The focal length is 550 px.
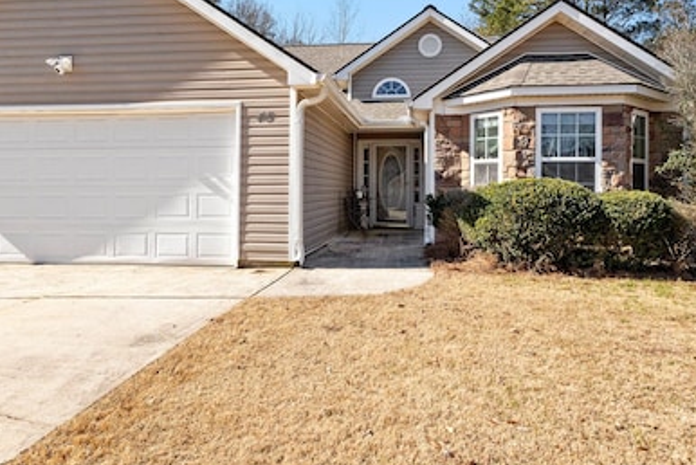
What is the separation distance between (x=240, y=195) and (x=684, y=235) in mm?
6437

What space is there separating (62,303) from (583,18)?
9765mm

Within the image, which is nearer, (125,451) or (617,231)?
(125,451)

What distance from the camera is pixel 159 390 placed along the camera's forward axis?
12.4 ft

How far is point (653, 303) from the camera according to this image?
244 inches

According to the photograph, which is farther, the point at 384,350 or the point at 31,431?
the point at 384,350

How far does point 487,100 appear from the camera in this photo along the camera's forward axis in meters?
9.54

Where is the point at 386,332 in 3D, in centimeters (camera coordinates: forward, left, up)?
(502, -36, -89)

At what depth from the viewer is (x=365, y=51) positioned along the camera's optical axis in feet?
52.9

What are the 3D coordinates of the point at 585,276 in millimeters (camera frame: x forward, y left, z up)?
(7694, -3344, -608)

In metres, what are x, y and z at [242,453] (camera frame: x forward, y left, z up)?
(2.89, 0.53, -1.12)

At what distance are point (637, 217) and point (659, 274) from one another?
1.07 m

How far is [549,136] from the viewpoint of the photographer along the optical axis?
30.4 ft

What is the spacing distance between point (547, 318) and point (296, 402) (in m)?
3.04

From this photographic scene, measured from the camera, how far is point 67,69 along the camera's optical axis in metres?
8.40

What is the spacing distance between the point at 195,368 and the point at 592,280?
559 cm

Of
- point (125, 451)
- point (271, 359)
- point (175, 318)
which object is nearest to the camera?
point (125, 451)

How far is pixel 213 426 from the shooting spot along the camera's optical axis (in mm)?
3202

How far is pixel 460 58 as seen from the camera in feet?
49.0

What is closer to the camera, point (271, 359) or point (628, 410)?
point (628, 410)

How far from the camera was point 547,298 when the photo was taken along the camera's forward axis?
6.38 meters

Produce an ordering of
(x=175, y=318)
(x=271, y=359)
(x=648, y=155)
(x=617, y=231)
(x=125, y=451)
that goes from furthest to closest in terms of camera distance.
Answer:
(x=648, y=155)
(x=617, y=231)
(x=175, y=318)
(x=271, y=359)
(x=125, y=451)

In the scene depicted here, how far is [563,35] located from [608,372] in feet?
27.3
